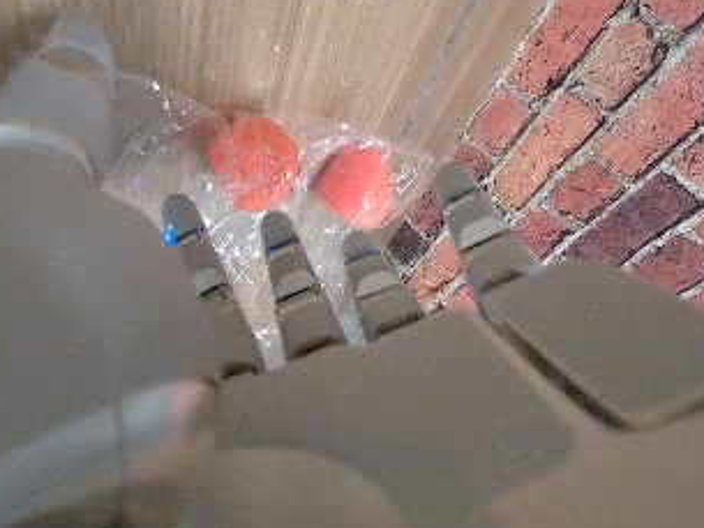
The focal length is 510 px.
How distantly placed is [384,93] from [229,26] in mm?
217

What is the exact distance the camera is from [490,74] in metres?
0.67

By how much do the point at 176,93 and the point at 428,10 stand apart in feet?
0.73

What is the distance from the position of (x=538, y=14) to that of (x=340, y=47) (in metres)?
0.46

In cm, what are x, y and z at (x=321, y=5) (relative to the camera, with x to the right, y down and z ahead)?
(-1.5, -11.2, 23.8)

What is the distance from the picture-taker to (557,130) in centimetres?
71.9

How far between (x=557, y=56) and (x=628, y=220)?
215 mm

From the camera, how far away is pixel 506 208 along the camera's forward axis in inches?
32.45

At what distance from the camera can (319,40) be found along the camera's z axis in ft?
0.85

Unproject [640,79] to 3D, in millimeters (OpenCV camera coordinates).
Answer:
(314, -193, 636)

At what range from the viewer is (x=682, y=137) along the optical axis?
25.51 inches

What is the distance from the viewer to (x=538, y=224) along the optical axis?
2.645ft

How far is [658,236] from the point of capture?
0.72m

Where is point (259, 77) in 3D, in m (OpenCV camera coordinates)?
(-0.045, -0.082, 0.235)

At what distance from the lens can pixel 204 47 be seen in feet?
0.62

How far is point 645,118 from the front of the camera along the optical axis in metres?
0.66
